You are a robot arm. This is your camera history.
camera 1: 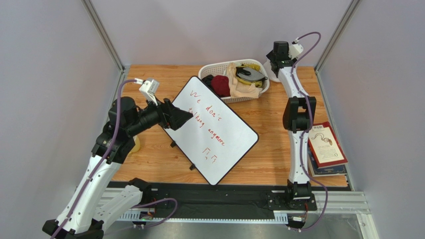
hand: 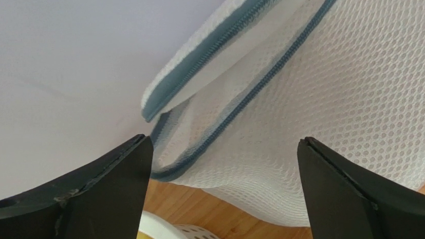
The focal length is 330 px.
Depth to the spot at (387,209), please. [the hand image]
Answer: 2.8 inches
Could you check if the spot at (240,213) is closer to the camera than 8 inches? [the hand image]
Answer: no
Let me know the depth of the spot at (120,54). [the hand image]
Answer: 8.1 inches
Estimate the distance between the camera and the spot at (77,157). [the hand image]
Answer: 10.2 inches
